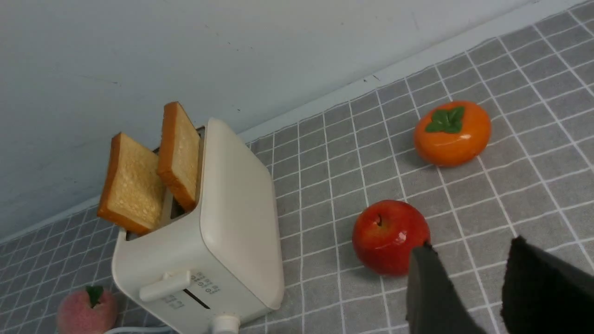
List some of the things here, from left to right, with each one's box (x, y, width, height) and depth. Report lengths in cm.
bread slice: [97, 133, 68, 102]; 44.5 cm
white toaster: [112, 119, 172, 215]; 40.8 cm
bread slice: [157, 102, 44, 110]; 41.7 cm
red apple: [352, 200, 78, 76]; 41.4 cm
orange persimmon: [414, 101, 77, 66]; 47.6 cm

